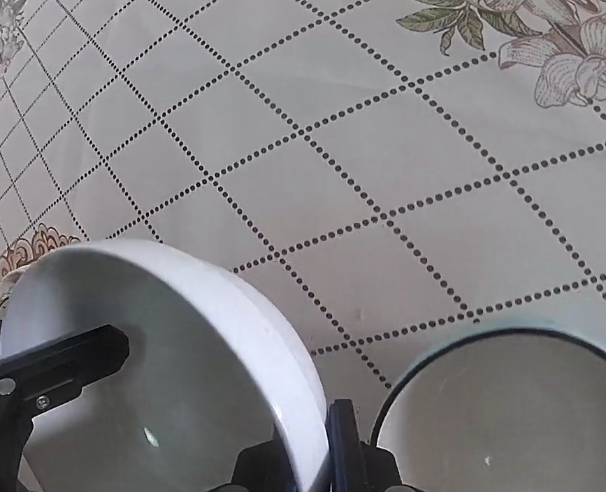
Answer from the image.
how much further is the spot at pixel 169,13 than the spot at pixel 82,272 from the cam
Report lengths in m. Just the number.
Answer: 0.138
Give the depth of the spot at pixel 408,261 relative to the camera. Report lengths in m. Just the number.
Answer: 0.201
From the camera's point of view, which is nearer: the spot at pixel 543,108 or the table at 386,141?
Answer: spot at pixel 543,108
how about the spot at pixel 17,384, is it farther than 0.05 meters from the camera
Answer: Yes
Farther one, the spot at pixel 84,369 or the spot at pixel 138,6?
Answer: spot at pixel 138,6
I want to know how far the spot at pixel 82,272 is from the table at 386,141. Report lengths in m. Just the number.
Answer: 0.147
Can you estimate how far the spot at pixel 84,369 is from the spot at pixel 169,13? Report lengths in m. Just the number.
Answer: 0.242
